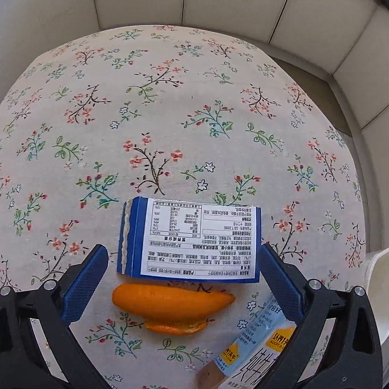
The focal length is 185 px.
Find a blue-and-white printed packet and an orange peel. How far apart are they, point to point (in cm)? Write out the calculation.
Blue-and-white printed packet: pixel (192, 240), depth ~ 12.2 cm
Orange peel: pixel (168, 304), depth ~ 10.5 cm
Offset in the image plane ~ 4.3 cm
Depth offset = 12.2 - 10.5 = 1.7 cm
Straight-line distance = sqrt(offset in the image plane**2 + depth offset**2) = sqrt(4.3**2 + 1.7**2) = 4.6 cm
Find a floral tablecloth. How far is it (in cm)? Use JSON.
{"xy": [154, 119], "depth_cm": 16.7}
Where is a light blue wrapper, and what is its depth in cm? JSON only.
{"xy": [256, 341], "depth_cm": 9.1}
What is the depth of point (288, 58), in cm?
61.3
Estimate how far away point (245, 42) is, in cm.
23.1
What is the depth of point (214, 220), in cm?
12.7
